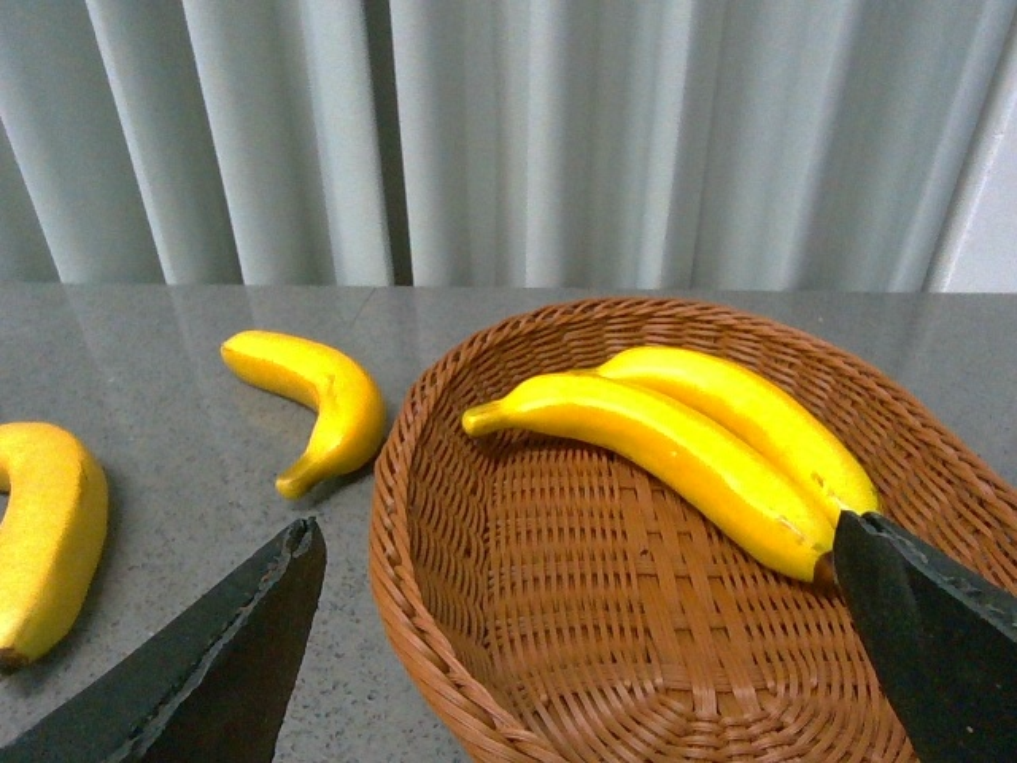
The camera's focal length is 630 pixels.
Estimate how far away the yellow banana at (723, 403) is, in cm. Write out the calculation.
Real span ≈ 16.5 cm
Edges: (637, 347), (877, 502)
Apparent span = √((877 - 637)² + (502 - 347)²) = 286 px
Distance = focal length · real span / apparent span = 630 · 16.5 / 286 = 36.3 cm
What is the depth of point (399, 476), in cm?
26.9
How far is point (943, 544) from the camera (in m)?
0.278
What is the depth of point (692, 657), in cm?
25.6
